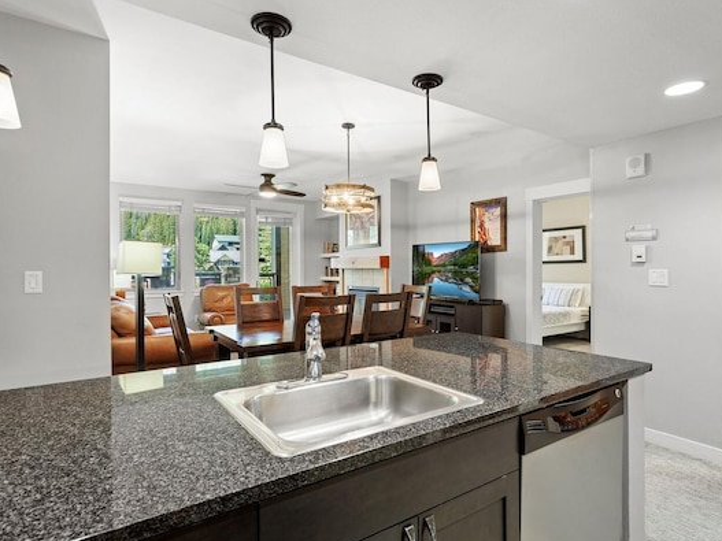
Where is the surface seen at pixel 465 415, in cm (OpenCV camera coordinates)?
(26, 36, 106)

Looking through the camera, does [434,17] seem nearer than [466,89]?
Yes

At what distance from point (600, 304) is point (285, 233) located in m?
5.49

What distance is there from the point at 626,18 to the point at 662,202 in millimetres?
1759

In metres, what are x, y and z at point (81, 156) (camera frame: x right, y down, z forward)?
(-1.51, -0.61, 2.34)

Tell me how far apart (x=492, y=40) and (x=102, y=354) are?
8.32ft

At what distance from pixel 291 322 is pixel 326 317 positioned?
4.38 ft

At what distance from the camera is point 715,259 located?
8.81ft

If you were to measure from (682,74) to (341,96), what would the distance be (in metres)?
2.03

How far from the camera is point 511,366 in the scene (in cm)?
159

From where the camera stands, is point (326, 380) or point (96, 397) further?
point (326, 380)

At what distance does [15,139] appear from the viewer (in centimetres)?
218

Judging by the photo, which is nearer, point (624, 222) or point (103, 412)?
point (103, 412)

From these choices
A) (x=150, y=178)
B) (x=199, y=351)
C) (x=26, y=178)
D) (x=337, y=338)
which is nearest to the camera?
(x=26, y=178)

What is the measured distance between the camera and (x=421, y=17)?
1.67 m

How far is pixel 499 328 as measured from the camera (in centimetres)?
462

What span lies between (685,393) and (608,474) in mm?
1903

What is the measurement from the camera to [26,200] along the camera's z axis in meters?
2.21

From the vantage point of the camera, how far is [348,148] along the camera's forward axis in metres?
4.42

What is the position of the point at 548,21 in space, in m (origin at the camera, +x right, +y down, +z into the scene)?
(0.74, -0.99, 1.67)

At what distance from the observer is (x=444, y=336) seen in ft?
7.53

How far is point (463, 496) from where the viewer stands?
1.05 metres

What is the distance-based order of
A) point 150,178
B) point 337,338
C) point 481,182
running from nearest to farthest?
point 337,338 → point 481,182 → point 150,178
